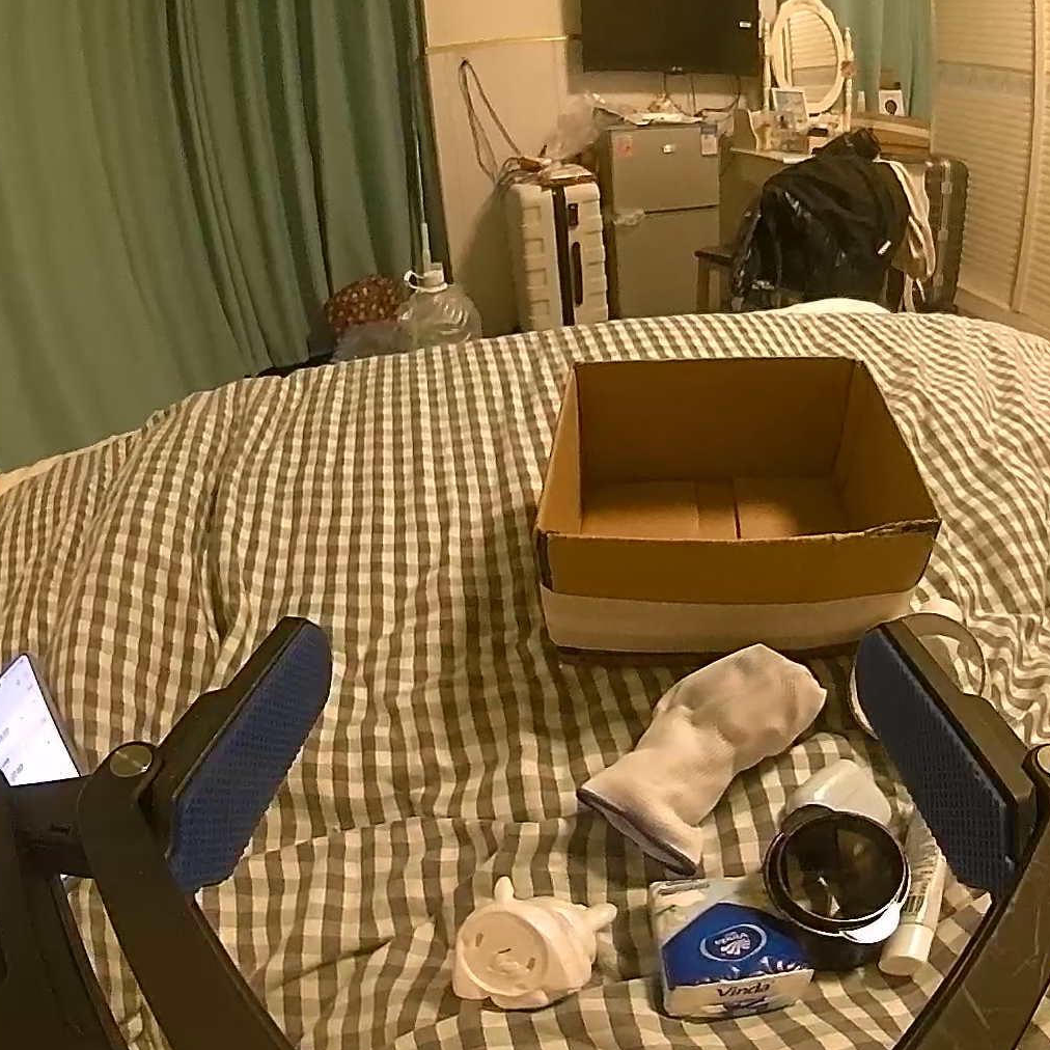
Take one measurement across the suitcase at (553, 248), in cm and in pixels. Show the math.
Actual size ≈ 29.9 cm
Edge pixels: (513, 252), (603, 245)
Apparent size = √((603 − 513)² + (252 − 245)²) = 90 px
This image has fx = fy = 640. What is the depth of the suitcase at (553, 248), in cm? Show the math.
Depth = focal length × actual size ÷ apparent size = 640 × 29.9 ÷ 90 = 212.6 cm
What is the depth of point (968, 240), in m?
2.50
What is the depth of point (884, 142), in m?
2.08
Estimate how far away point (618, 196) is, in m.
2.01
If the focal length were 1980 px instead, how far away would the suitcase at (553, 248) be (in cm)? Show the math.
Depth = focal length × actual size ÷ apparent size = 1980 × 29.9 ÷ 90 = 657.8 cm
